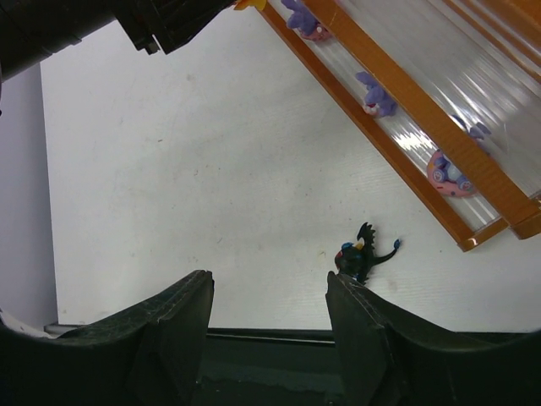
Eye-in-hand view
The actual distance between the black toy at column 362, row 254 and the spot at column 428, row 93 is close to 0.212 metres.
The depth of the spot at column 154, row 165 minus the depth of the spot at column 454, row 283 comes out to 0.238 metres.
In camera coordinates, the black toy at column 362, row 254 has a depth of 0.413 metres.
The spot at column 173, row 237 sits 0.607 metres from the camera.
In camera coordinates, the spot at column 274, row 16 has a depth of 0.484 metres.
